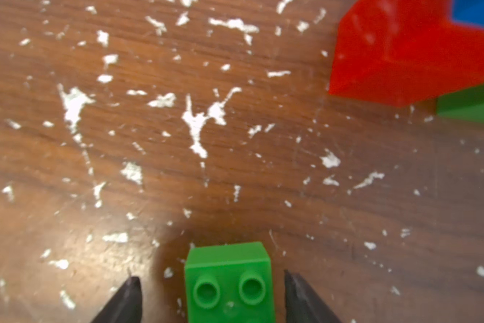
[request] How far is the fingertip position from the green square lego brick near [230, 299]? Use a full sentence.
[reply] From the fingertips, the distance to the green square lego brick near [230, 299] comes to 0.9 cm.
